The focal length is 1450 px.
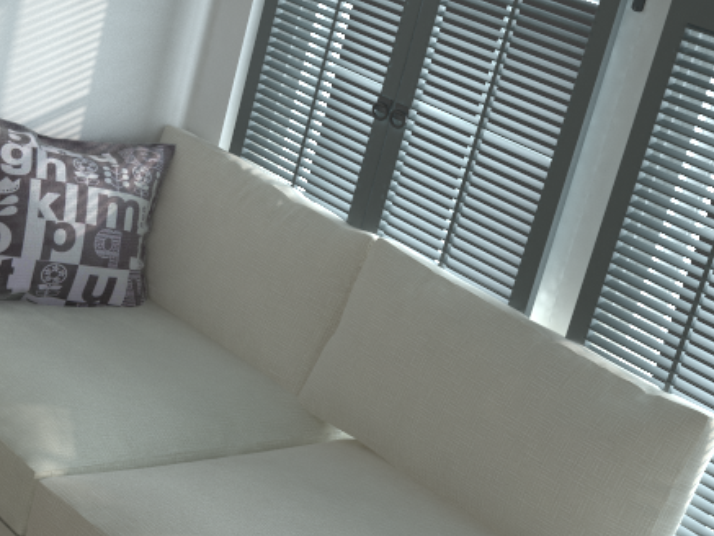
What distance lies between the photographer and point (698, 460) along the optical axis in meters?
2.23

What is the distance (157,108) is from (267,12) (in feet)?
1.12

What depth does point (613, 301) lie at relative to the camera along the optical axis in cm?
239

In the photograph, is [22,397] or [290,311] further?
[290,311]

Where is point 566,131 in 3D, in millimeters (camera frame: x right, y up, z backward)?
(356, 232, -2455)

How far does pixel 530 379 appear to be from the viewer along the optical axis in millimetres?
2388

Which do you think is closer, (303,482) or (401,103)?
(303,482)

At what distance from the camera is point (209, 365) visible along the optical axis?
276 centimetres

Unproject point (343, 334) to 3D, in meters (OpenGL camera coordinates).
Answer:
(-0.02, -0.12, -2.68)

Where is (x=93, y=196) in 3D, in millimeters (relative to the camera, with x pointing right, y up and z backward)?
(-520, 141, -2882)

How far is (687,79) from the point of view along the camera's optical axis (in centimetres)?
229

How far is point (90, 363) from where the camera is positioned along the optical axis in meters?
2.63

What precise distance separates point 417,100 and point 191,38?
65 cm

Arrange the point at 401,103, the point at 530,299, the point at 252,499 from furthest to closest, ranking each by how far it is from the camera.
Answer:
the point at 401,103 > the point at 530,299 > the point at 252,499

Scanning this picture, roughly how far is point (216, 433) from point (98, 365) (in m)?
0.26

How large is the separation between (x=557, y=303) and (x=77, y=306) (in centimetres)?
98

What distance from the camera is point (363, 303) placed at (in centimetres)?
266

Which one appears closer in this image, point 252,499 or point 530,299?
point 252,499

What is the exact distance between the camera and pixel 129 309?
2957mm

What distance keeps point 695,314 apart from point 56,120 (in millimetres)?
1396

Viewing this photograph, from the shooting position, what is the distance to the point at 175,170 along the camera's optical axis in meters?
3.07

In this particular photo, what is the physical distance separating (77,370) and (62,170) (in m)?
0.47

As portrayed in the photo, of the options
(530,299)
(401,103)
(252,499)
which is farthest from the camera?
(401,103)
